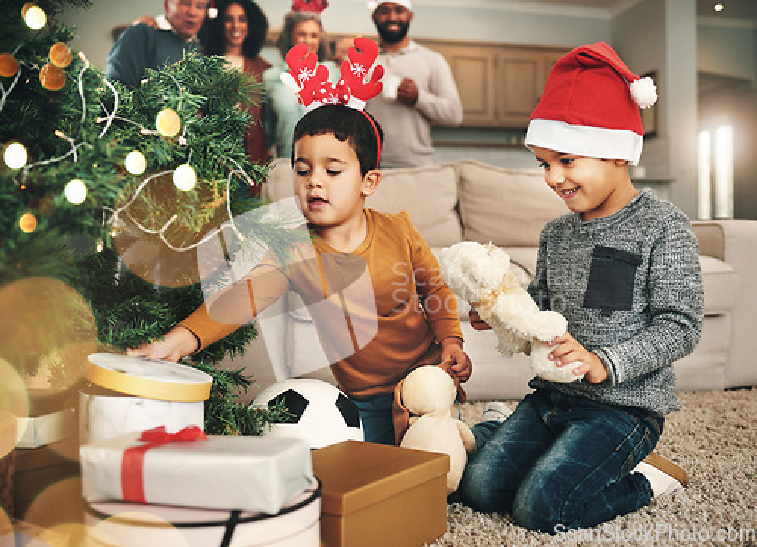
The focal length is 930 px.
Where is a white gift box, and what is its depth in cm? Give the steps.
Pixel: (203, 525)
Edges: (88, 528), (318, 525)
Apparent size = √((318 - 88)² + (528 - 525)²) = 230 px
True size ≈ 32.1 cm
Distance = focal length × true size / apparent size = 930 × 32.1 / 230 = 129.8 cm
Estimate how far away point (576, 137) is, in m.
1.789
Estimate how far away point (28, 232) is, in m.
1.336
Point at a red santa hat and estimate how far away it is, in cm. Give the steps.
Pixel: (592, 106)
Edges: (526, 135), (653, 84)
Apparent size = √((653 - 526)² + (135 - 84)²) = 137 px
True size ≈ 26.4 cm
Distance = focal length × true size / apparent size = 930 × 26.4 / 137 = 179.2 cm
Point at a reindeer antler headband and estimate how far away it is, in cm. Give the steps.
Pixel: (347, 85)
Edges: (282, 73), (382, 87)
Apparent size = √((382 - 282)² + (87 - 73)²) = 101 px
True size ≈ 20.9 cm
Distance = focal length × true size / apparent size = 930 × 20.9 / 101 = 192.4 cm
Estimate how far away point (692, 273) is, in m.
1.757
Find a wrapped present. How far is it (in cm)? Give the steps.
Pixel: (197, 470)
Edges: (82, 467), (312, 473)
Apparent size = √((312 - 82)² + (473 - 467)²) = 230 px
True size ≈ 32.2 cm
Distance = focal length × true size / apparent size = 930 × 32.2 / 230 = 130.2 cm
